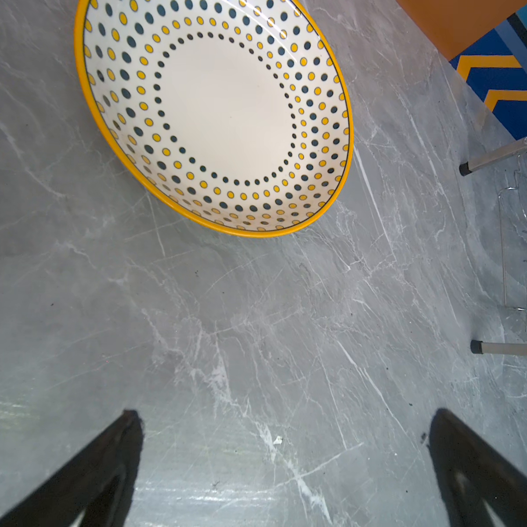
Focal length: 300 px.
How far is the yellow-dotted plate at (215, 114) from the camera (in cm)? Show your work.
Actual size ~ 19.4 cm
Edge pixels: (94, 118), (349, 118)
Size in the image = 349 - 94 = 255 px
Depth = focal length * actual size / size in the image = 300 * 19.4 / 255 = 22.8 cm
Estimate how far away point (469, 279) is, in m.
0.40
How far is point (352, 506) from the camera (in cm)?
25.7
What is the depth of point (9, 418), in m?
0.16
